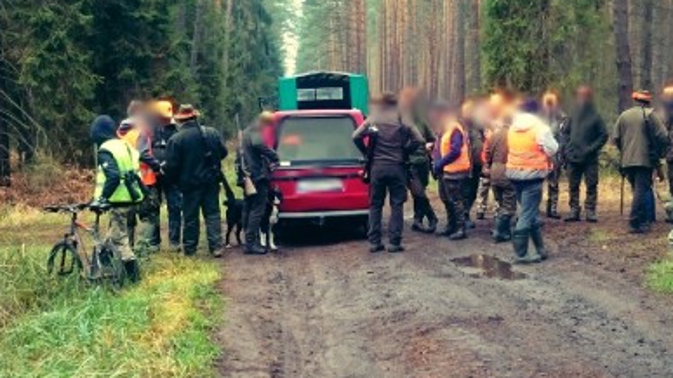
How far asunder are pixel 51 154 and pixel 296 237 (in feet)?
33.0

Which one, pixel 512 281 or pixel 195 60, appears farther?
pixel 195 60

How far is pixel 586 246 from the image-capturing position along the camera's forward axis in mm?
13012

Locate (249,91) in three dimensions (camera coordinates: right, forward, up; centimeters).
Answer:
(-488, 5809, 555)

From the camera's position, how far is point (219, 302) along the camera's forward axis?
1061 centimetres

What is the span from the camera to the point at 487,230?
15100mm

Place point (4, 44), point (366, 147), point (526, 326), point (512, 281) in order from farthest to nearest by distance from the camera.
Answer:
point (4, 44) → point (366, 147) → point (512, 281) → point (526, 326)

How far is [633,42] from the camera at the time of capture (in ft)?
121

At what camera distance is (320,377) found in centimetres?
800

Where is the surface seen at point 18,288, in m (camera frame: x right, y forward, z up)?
(-3.52, 11.71, -1.09)

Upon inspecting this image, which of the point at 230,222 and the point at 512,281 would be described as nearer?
the point at 512,281

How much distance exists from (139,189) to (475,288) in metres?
3.99

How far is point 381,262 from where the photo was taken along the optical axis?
1265 cm

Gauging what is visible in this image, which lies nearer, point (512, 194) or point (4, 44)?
point (512, 194)

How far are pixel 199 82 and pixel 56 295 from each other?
26.4m

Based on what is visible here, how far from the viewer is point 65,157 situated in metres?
24.1

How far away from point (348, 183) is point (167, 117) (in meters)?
2.69

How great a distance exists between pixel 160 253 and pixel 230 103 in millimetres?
32668

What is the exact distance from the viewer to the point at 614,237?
13.6 m

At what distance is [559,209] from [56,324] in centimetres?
938

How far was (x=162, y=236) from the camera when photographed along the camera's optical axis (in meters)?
16.9

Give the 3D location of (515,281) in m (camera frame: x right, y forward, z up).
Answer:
(1.96, 11.01, -1.01)

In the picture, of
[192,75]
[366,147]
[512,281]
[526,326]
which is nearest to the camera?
[526,326]
